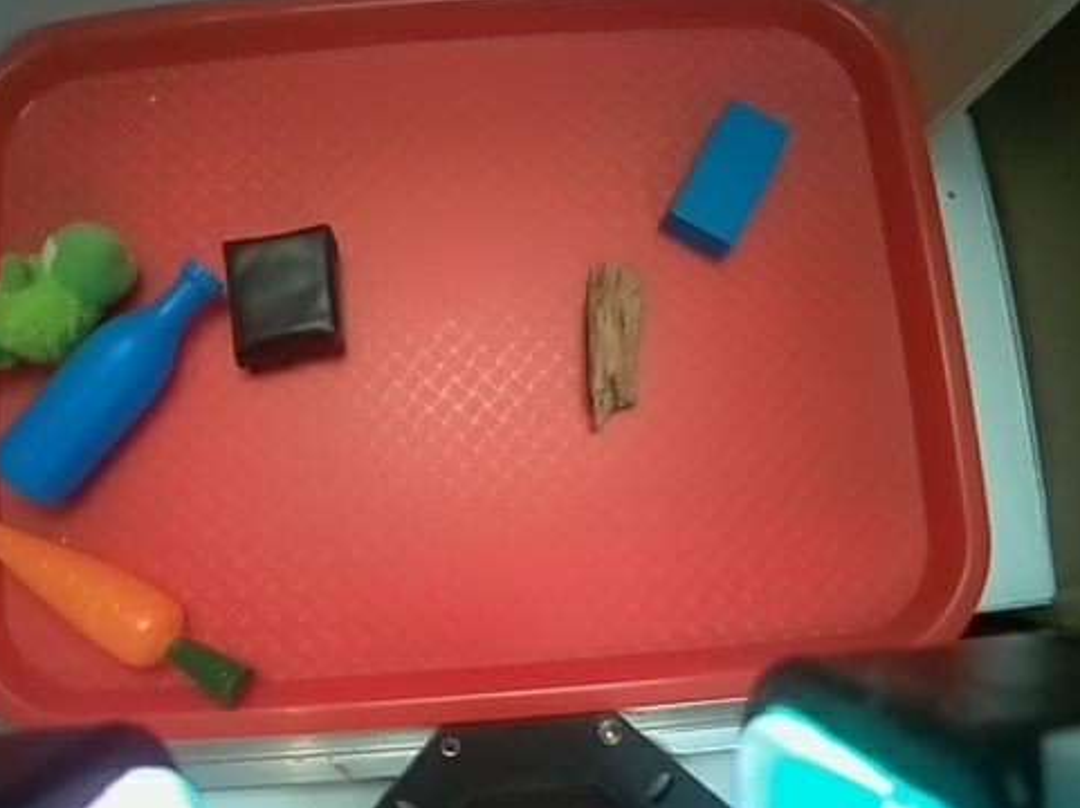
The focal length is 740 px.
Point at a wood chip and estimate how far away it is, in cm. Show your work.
Position in the image: (611, 340)
Edge pixels: (614, 263), (614, 411)
Span in the image = 411 - 263 = 148 px
Actual span: about 6.4 cm
Distance from the camera = focal length * actual span / span in the image = 740 * 6.4 / 148 = 32.0 cm
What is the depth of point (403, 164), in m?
0.322
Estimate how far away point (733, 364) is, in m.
0.317
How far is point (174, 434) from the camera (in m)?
0.311
